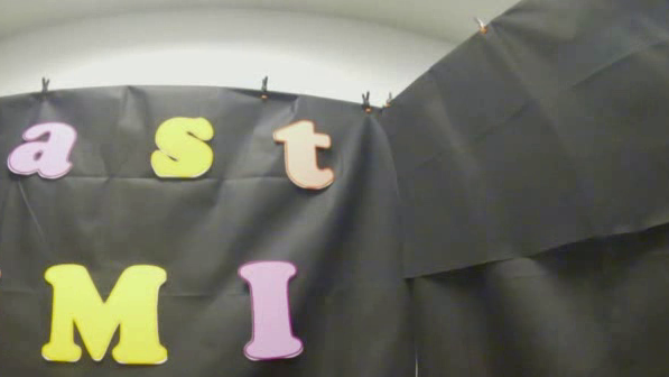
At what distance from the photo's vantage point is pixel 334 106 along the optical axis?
4.462 feet

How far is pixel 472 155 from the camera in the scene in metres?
0.931

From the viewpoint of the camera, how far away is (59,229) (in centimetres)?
77.4

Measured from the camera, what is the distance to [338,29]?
2022mm

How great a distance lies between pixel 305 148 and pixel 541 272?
826mm

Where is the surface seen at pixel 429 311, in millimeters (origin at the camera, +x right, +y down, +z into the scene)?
(289, 380, 960)

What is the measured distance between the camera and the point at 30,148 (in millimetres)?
819

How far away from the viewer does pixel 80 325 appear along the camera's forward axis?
68.0 centimetres

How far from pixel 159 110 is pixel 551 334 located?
1.299m

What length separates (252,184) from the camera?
1.064 meters

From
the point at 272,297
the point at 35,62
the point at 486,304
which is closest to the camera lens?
the point at 486,304

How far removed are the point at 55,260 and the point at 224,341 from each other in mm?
537

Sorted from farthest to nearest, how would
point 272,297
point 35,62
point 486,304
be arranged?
1. point 35,62
2. point 272,297
3. point 486,304

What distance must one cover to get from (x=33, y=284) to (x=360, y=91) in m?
1.419

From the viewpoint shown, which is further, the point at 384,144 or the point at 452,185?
the point at 384,144

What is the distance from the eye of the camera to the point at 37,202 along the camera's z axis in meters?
0.769

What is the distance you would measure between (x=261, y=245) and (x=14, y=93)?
115.9 centimetres

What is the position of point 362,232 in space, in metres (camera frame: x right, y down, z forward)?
(0.088, 0.153, 1.116)

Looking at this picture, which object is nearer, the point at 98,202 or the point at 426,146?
the point at 98,202

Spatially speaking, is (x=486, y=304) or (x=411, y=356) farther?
(x=411, y=356)

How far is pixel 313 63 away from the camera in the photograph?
1.723 m

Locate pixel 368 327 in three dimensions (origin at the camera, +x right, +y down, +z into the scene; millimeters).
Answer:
(110, 445, 971)

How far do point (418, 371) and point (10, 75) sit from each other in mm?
2060
